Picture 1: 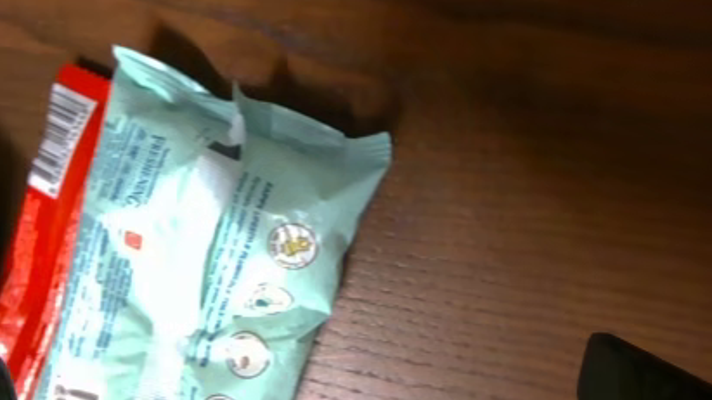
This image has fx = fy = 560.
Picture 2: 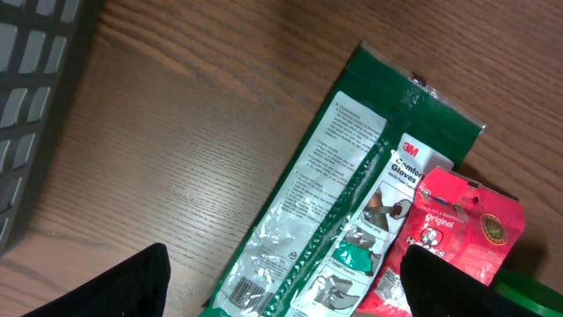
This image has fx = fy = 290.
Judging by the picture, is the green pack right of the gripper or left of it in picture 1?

Left

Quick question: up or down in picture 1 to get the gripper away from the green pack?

Down

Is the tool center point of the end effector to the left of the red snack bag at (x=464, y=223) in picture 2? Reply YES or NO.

YES

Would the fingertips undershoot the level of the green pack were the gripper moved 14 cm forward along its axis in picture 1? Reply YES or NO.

NO

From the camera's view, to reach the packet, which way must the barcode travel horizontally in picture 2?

Right

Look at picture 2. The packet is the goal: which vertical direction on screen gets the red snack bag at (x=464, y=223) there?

Up

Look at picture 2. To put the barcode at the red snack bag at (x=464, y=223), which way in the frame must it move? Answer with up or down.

Up

